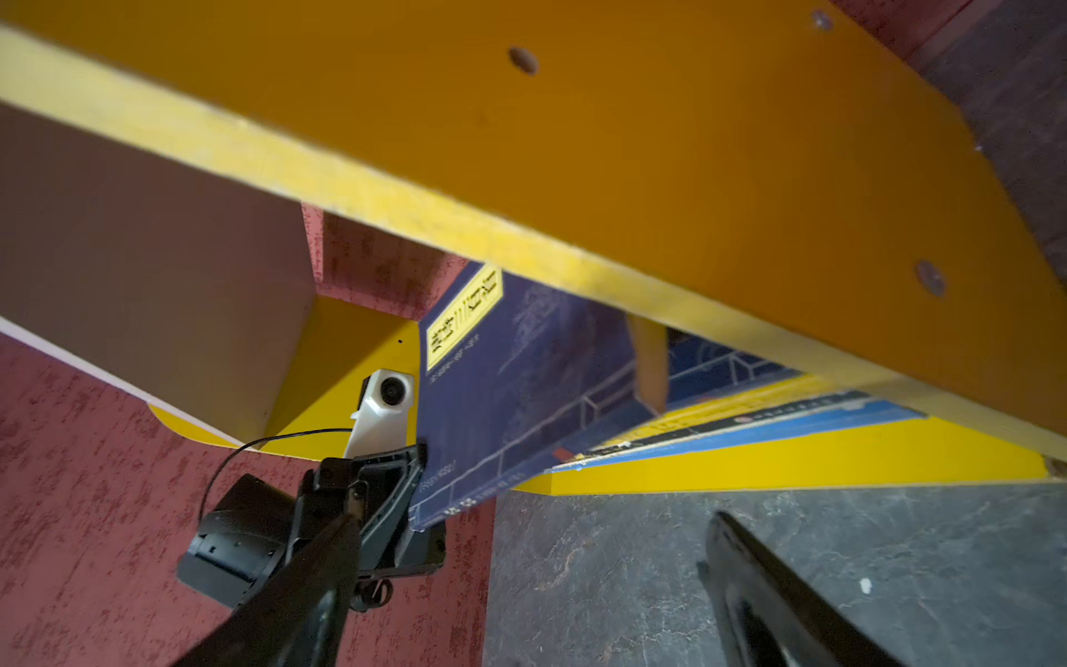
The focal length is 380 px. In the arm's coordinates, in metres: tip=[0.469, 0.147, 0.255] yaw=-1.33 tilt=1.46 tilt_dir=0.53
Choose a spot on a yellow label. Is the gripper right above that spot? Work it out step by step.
Yellow label: pixel (479, 295)
Going straight down, the gripper lands at: (1036, 611)
Offset right in the picture ~ -0.039 m
Offset up in the picture ~ 0.126 m
Picture right, in the arm's axes = (cos(yaw), sin(yaw)) = (cos(-1.33), sin(-1.33)) = (0.238, -0.971)
Picture up, in the arm's axes = (-sin(yaw), cos(yaw)) = (0.971, 0.238)
Move = offset right * picture right + offset up * picture up = -0.039 * (0.238, -0.971) + 0.126 * (0.971, 0.238) = (0.113, 0.068) m
Goal = tip + move = (0.469, 0.147) + (0.113, 0.068) = (0.582, 0.215) m
Length of the move = sqrt(0.113**2 + 0.068**2) = 0.132 m
Lined up (within 0.02 m)? 0.132 >= 0.02, so no
